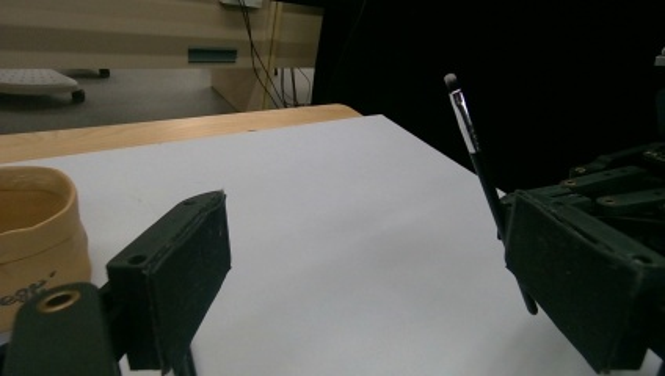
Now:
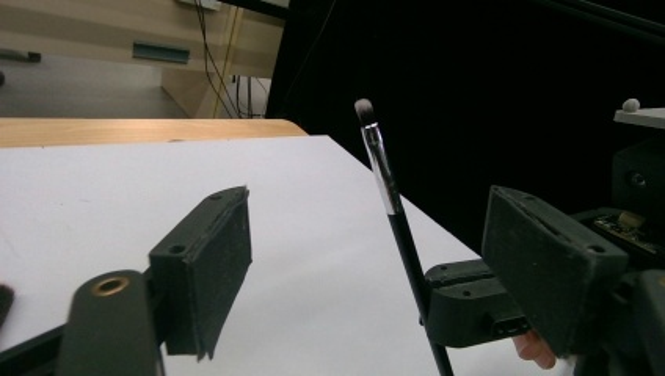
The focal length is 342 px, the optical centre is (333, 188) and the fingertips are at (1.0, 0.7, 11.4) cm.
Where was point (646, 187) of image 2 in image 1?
out of view
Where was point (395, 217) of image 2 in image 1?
[477, 156]
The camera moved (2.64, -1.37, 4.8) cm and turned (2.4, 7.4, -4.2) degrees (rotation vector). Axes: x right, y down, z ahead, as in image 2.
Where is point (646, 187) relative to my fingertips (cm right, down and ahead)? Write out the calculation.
Same point in image 1: out of view, so can't triangulate
Depth by eye ≈ 15.5 cm
Right of the camera ≈ 14.4 cm
Down from the camera ≈ -0.1 cm
Offset = (right, down, depth) - fingertips = (14.4, -0.1, 15.5) - (1.0, 0.7, 11.4) = (13.4, -0.8, 4.1) cm
Between the fingers? no
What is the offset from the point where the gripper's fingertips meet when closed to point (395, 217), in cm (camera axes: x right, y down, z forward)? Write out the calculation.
Same point in image 1: (477, 156)
Lens distortion: small
With the camera's turn undone = (477, 156) rotated by (-2.4, -7.4, 4.2) degrees = (428, 180)
Parallax in y = 180 - 217 = -37 px
Pixels from centre = 180 - 188 = -8 px
Depth = (focal length * move down - pixels from centre * move ahead) / parallax = (342 * (-1.37) - (-8) * 4.8) / (-37) = (-468.54 - (-38.4)) / (-37) = -430.14 / (-37) = 11.6 cm
Right of the camera = (x - centre x) * depth / focal length = (395 - 333) * 11.6 / 342 = 2.1 cm
Down from the camera = (y - centre y) * depth / focal length = (217 - 188) * 11.6 / 342 = 1.0 cm
Offset = (right, down, depth) - fingertips = (2.1, 1.0, 11.6) - (1.0, 0.7, 11.4) = (1.1, 0.3, 0.2) cm
Between the fingers? yes
